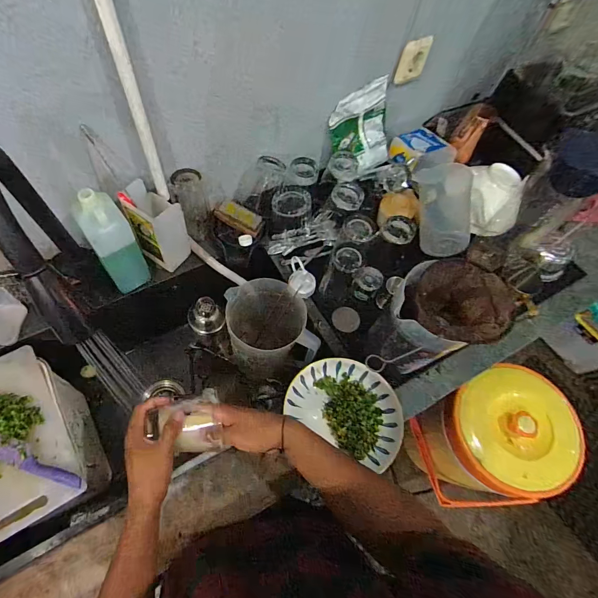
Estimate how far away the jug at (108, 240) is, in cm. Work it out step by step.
Edge pixels: (81, 189), (141, 287)
Actual span ≈ 21.1 cm
Span in the image = √((141 − 81)² + (287 − 189)²) = 115 px
Focal length ≈ 350 px
Distance = focal length × actual span / span in the image = 350 × 21.1 / 115 = 64.2 cm
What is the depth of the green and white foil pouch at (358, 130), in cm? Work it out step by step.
Edge pixels: (364, 86), (363, 172)
Actual span ≈ 20.9 cm
Span in the image = √((364 − 363)² + (172 − 86)²) = 86 px
Distance = focal length × actual span / span in the image = 350 × 20.9 / 86 = 85.1 cm
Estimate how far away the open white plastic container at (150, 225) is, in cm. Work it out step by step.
Edge pixels: (136, 179), (180, 266)
Actual span ≈ 19.3 cm
Span in the image = √((180 − 136)² + (266 − 179)²) = 97 px
Distance = focal length × actual span / span in the image = 350 × 19.3 / 97 = 69.6 cm
